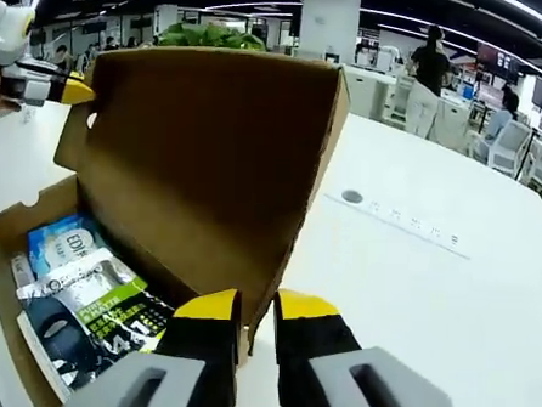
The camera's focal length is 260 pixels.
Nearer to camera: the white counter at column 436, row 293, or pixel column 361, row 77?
The white counter at column 436, row 293

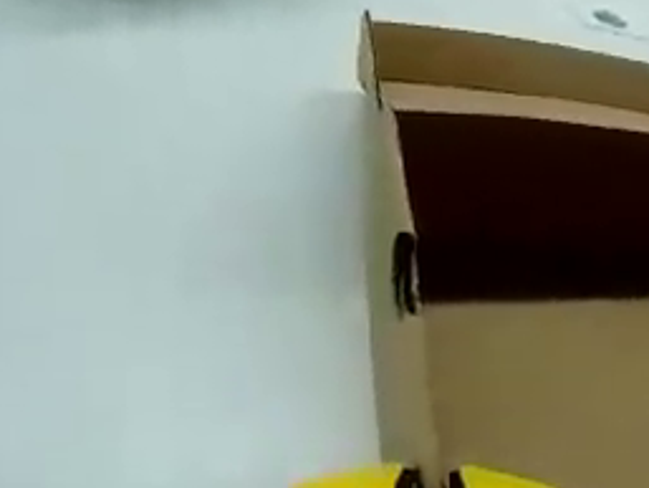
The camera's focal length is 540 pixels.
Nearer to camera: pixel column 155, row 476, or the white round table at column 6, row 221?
Pixel column 155, row 476

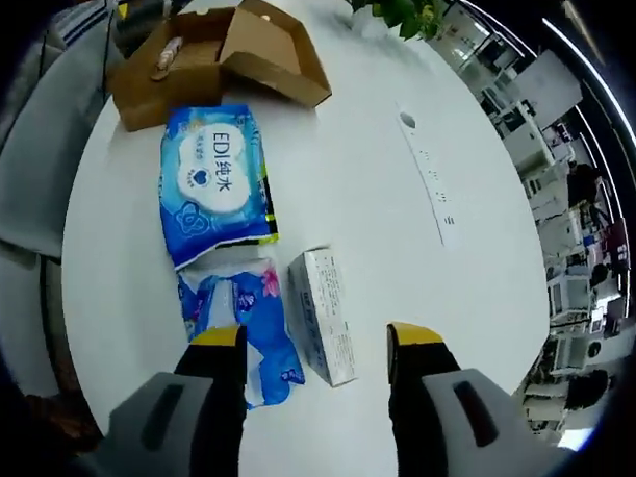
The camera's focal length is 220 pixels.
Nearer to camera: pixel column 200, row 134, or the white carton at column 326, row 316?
The white carton at column 326, row 316

